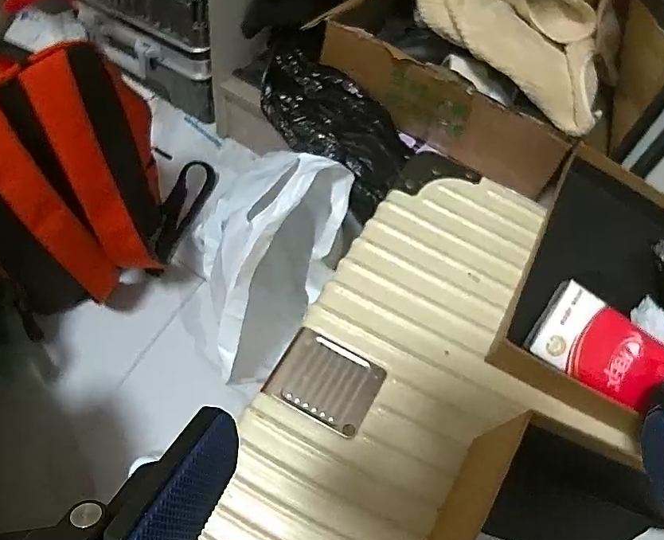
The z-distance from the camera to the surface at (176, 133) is 0.745 m.
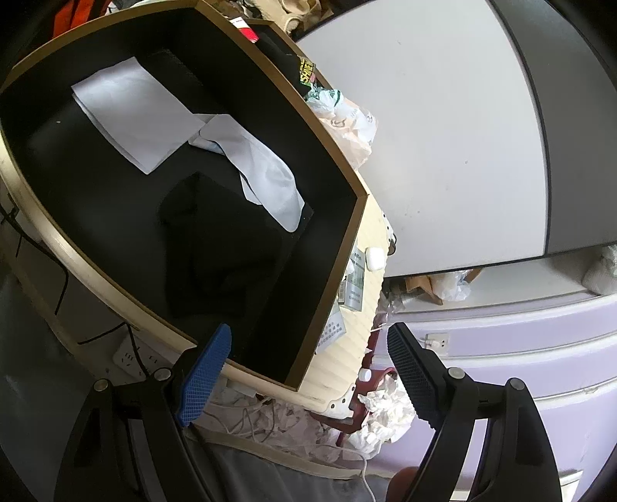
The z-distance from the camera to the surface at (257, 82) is 0.187 m.
